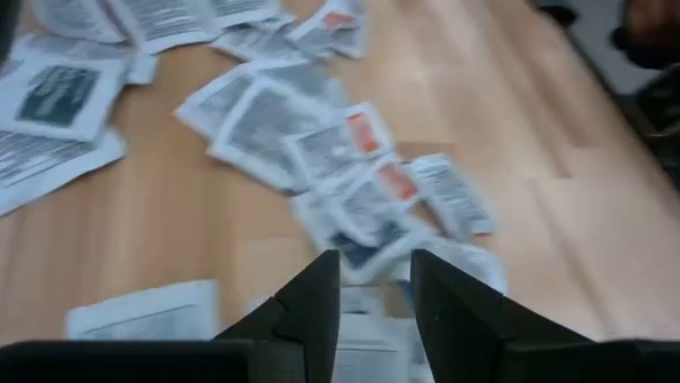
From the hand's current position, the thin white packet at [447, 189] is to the right.
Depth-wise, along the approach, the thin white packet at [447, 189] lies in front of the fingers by 9.5 cm.
